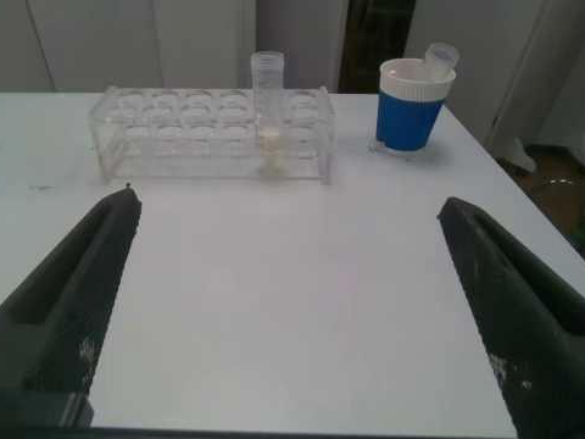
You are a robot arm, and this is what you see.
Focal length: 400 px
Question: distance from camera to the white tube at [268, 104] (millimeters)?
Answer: The depth is 377 mm.

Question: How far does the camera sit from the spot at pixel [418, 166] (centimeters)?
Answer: Looks like 45.5 cm.

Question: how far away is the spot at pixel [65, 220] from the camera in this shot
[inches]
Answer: Somewhere near 13.8 in.

